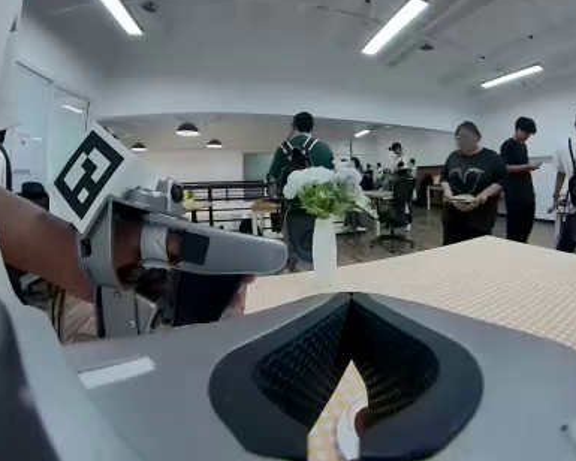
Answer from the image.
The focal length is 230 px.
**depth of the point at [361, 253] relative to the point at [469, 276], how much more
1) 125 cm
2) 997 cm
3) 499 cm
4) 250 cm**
4)

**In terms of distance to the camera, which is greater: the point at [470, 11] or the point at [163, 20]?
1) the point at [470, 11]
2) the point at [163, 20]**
2)

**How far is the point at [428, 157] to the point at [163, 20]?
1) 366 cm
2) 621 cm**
2)

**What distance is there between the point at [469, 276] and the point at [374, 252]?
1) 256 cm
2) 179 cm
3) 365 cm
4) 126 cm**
1)

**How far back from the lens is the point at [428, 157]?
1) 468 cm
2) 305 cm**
1)

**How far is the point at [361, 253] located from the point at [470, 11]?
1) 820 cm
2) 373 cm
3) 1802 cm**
2)

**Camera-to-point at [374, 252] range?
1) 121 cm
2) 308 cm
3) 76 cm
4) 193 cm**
2)

